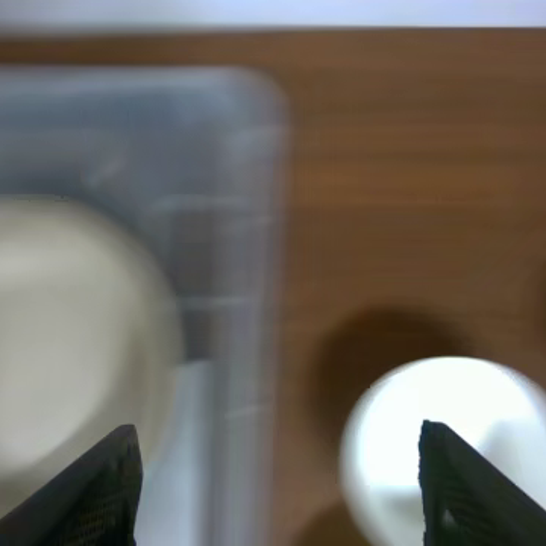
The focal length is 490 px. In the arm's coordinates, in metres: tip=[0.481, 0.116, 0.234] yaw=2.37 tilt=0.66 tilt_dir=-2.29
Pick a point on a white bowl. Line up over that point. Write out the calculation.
White bowl: pixel (2, 349)
Going straight down, the gripper lands at: (284, 405)
Offset right in the picture: about -0.181 m
Offset up in the picture: about 0.034 m
Picture right, in the arm's axes = (cos(yaw), sin(yaw)) = (cos(2.37), sin(2.37)) = (-0.717, 0.697)
Picture up, in the arm's axes = (-sin(yaw), cos(yaw)) = (-0.697, -0.717)
Move = offset right * picture right + offset up * picture up = -0.181 * (-0.717, 0.697) + 0.034 * (-0.697, -0.717) = (0.106, -0.151) m
Goal = tip + move = (0.481, 0.116) + (0.106, -0.151) = (0.587, -0.035) m
Distance to move = sqrt(0.106^2 + (-0.151)^2) = 0.184 m
Lined up before moving (within 0.02 m)? 0.184 >= 0.02, so no
